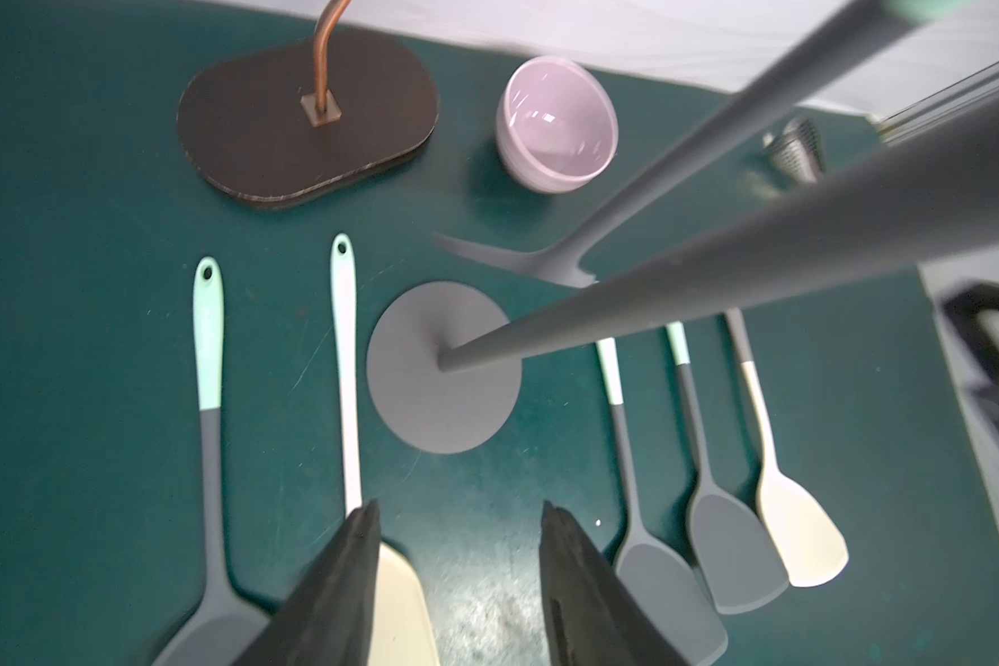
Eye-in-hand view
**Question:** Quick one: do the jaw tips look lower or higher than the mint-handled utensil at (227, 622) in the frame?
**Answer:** Higher.

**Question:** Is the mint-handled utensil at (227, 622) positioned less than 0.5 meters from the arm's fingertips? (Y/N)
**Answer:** Y.

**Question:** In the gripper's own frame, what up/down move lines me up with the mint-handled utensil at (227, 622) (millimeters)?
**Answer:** Down by 200 millimeters.

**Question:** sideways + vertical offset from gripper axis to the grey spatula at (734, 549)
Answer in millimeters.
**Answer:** Right by 259 millimeters / down by 257 millimeters.

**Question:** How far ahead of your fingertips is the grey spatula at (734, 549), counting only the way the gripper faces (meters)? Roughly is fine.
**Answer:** 0.16 meters.

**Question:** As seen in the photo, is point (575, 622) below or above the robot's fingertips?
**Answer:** Below.

